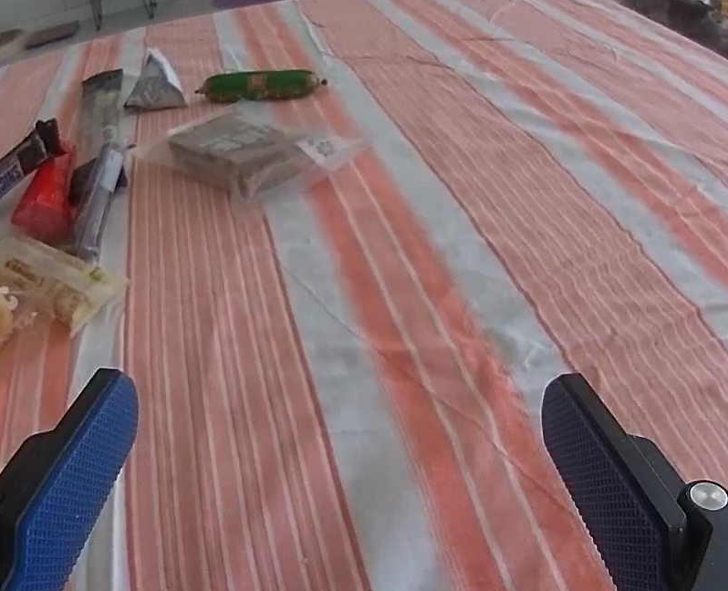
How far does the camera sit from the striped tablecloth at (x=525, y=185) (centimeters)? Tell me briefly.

In camera coordinates, the striped tablecloth at (x=525, y=185) has a depth of 33.7 cm.

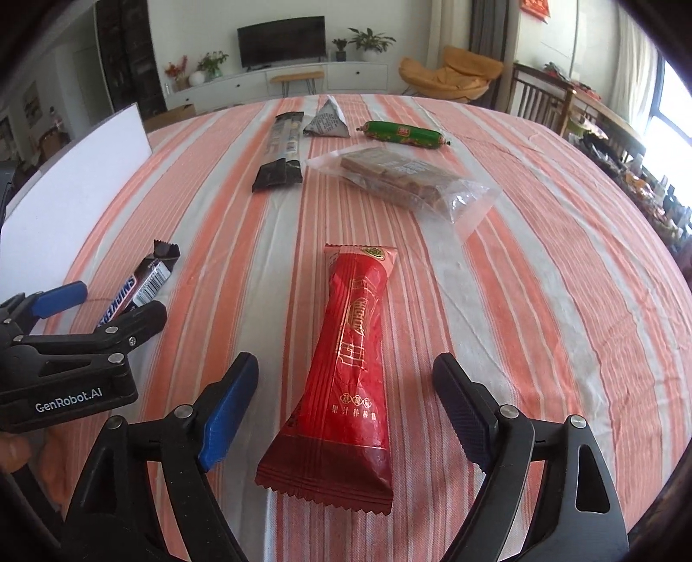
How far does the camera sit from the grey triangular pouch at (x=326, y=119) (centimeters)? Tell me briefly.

In camera coordinates, the grey triangular pouch at (x=326, y=119) has a depth of 27.3 cm.

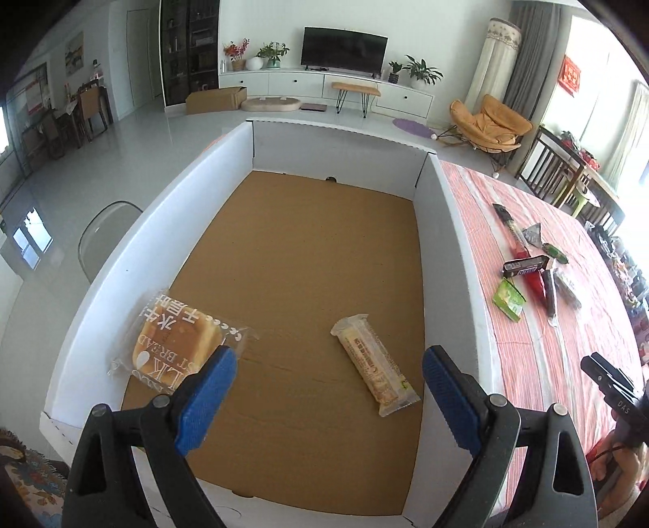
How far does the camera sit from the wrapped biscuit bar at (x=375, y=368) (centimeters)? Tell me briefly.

In camera coordinates, the wrapped biscuit bar at (x=375, y=368) has a depth of 22.6 cm.

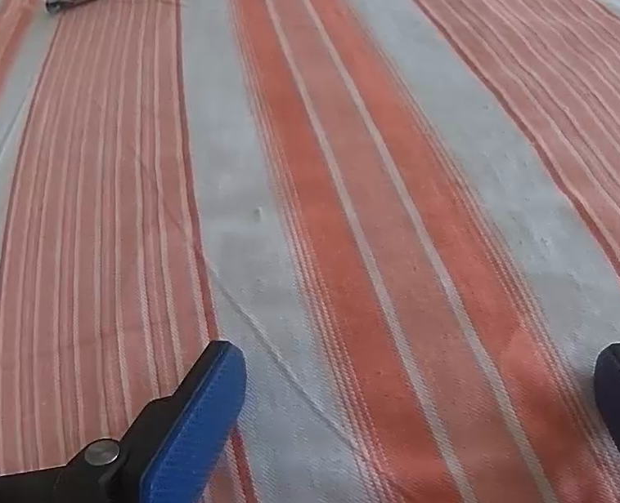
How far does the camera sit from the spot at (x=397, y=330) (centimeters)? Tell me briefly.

In camera coordinates, the spot at (x=397, y=330) has a depth of 12.7 cm.

